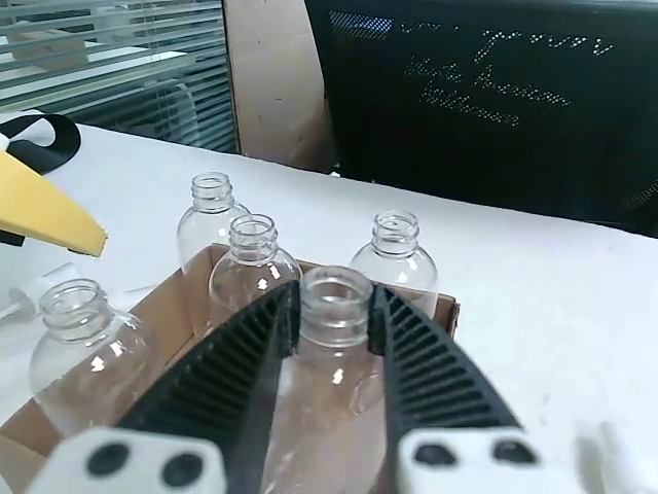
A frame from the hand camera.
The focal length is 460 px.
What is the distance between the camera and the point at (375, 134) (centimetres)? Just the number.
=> 58.5
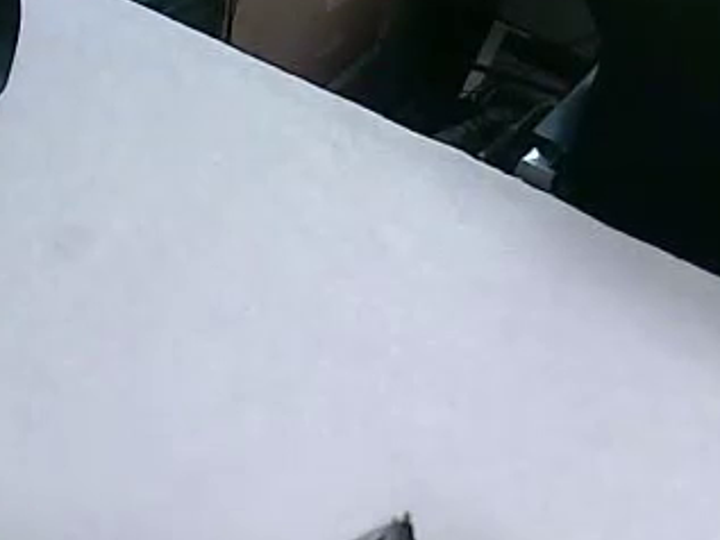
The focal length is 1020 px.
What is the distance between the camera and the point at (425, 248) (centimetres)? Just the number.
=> 44.6
